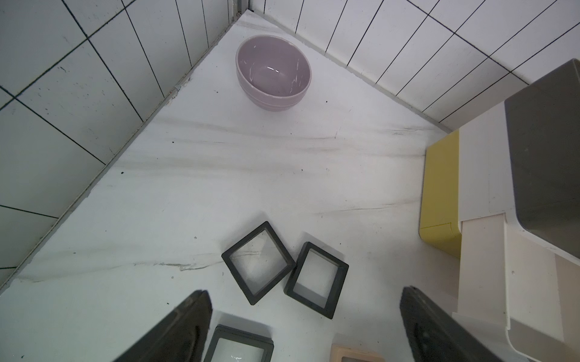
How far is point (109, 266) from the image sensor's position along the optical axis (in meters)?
0.226

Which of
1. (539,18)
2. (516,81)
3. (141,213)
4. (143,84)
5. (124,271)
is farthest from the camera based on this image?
(516,81)

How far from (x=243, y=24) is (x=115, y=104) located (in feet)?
0.870

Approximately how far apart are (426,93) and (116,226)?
59.9cm

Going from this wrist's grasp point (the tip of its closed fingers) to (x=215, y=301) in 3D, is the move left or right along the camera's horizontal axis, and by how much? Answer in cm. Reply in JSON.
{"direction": "left", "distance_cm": 10.1}

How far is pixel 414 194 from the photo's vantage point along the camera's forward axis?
387 mm

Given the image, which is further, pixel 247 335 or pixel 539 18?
pixel 539 18

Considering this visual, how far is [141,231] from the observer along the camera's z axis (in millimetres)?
244

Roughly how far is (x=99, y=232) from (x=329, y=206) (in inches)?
11.56

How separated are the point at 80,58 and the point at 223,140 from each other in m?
0.160

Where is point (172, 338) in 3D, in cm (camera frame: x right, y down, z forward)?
(-4.4, 5.1, 7.0)

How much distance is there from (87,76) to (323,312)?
0.377 m

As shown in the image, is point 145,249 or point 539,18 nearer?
point 145,249

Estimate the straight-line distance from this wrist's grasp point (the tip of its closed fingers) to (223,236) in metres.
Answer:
0.201

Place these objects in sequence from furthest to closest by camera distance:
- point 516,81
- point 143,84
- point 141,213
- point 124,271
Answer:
1. point 516,81
2. point 143,84
3. point 141,213
4. point 124,271

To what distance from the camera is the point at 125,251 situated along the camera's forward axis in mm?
234

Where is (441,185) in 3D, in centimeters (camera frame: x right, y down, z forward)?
(24.8, 0.7, 35.6)

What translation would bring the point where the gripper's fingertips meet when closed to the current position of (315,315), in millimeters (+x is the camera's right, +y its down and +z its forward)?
(21, 117, 177)

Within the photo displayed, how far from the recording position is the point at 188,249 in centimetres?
25.2

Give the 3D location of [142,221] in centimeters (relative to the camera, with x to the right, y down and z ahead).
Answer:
(-19.2, 4.5, 24.7)

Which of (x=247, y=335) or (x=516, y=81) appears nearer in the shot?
(x=247, y=335)

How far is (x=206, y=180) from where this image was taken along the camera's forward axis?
28.3 cm

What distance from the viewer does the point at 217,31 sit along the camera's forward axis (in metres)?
0.414

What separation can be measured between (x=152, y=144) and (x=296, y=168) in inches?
8.13

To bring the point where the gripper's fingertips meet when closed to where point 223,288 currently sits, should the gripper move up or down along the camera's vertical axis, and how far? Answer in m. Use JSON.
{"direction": "down", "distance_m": 0.073}

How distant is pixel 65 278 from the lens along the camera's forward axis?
213 millimetres

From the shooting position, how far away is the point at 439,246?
1.134 feet
